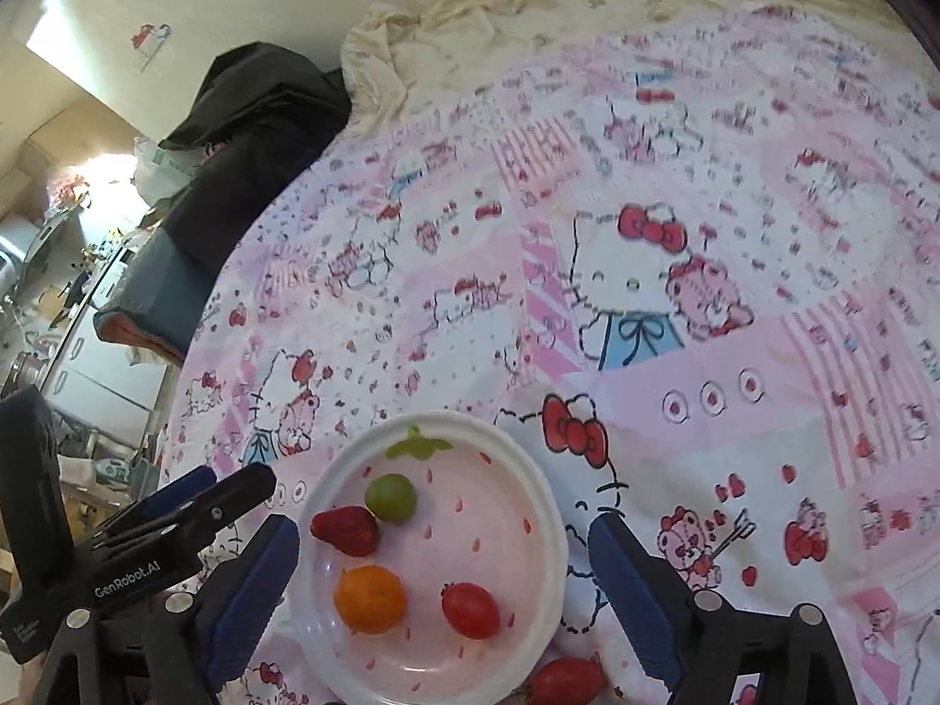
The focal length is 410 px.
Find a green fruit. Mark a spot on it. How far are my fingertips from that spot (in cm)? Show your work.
Where the fingertips would meet: pixel (446, 520), depth ≈ 12.9 cm
Green fruit: pixel (389, 497), depth ≈ 25.7 cm
Forward = object depth - fingertip depth = 25.7 - 12.9 = 12.8 cm
Right of the fingertips ≈ -3.5 cm
Down from the fingertips ≈ 2.1 cm
Distance = sqrt(forward^2 + right^2 + down^2) = sqrt(12.8^2 + (-3.5)^2 + 2.1^2) = 13.4 cm
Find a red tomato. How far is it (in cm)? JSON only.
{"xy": [470, 610], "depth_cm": 19.6}
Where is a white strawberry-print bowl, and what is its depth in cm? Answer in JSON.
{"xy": [553, 516], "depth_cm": 19.3}
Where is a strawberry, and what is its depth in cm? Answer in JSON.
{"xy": [345, 529], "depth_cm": 25.1}
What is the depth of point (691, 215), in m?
0.216
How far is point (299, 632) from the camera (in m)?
0.238
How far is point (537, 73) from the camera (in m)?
0.440
